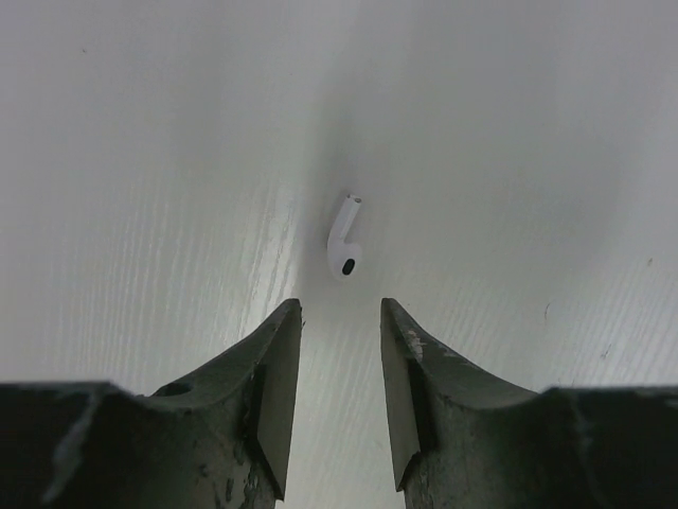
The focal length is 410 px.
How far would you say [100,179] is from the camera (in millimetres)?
164

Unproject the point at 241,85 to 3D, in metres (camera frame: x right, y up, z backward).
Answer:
(-0.039, 0.063, -0.155)

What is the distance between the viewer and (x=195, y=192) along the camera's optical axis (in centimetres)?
16.3

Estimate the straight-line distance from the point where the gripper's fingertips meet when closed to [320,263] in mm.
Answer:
25

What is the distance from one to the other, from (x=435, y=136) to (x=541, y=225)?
5.5cm

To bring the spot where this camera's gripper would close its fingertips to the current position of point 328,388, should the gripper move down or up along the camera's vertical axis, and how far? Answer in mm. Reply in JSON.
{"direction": "down", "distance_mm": 39}

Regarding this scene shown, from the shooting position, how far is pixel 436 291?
0.552 ft

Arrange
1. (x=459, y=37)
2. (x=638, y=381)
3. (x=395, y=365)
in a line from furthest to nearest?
(x=638, y=381) > (x=459, y=37) > (x=395, y=365)

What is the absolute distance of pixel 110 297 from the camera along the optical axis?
174 millimetres

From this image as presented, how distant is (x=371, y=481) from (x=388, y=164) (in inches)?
5.56

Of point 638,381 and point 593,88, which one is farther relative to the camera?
point 638,381

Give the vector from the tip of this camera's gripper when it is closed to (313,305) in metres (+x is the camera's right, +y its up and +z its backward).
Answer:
(-0.011, -0.002, -0.022)

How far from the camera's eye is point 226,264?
0.554 feet

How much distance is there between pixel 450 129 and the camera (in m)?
0.155

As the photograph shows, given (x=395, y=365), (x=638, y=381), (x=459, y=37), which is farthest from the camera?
(x=638, y=381)

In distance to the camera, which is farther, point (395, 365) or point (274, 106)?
point (274, 106)

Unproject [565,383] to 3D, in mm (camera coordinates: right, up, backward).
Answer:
(94, -55, -175)

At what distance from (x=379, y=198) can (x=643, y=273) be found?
4.34 inches

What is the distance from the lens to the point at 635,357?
0.171 m

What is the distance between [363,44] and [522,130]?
0.067 meters

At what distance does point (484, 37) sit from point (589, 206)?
2.96 inches

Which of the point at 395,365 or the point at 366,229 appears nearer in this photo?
the point at 395,365

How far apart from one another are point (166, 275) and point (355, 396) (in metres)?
0.095

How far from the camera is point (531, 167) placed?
157 mm

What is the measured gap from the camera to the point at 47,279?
173mm

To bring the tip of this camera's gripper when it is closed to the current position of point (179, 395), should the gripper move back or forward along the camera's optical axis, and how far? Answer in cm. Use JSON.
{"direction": "back", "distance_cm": 8.0}

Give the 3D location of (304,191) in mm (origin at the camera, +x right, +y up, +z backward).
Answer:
(-16, 24, -162)
